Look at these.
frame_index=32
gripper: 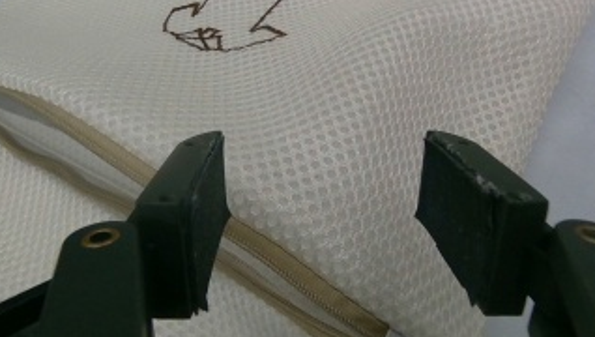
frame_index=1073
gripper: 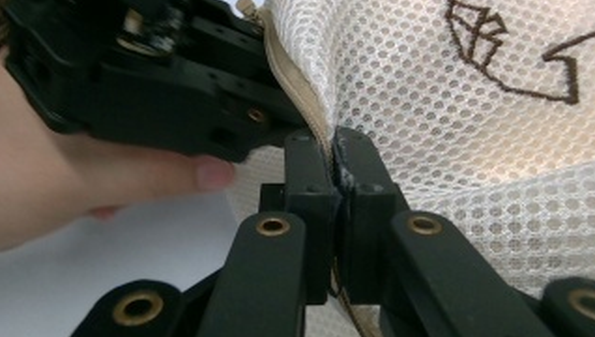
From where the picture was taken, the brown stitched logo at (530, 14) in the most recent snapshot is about 17.9 cm away.
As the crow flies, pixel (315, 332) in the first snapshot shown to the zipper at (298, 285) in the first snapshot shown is 2.0 cm.
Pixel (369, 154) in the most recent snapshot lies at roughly 9.8 cm from the camera.
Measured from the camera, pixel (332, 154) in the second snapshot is 10.8 cm away.
